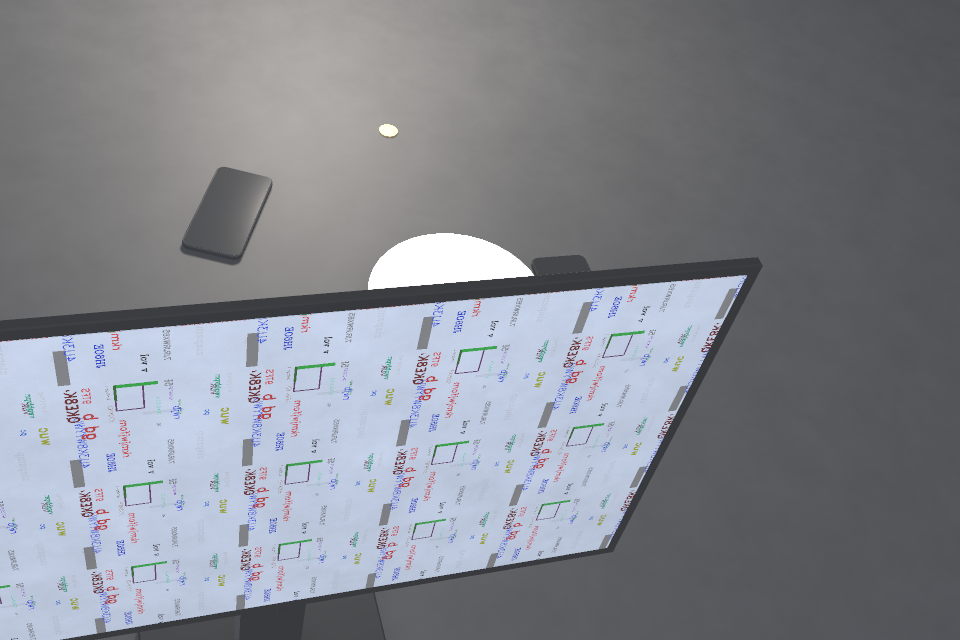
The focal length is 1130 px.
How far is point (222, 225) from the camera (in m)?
1.375
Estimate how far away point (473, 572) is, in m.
0.976
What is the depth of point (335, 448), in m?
0.771
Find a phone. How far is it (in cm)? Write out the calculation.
Position in the image: (227, 213)
Endpoints: (201, 201), (254, 224)
Size in the image = sqrt((254 - 201)^2 + (224 - 201)^2) = 58 px
Actual size: about 7.4 cm
Depth = focal length * actual size / size in the image = 1130 * 7.4 / 58 = 144.2 cm
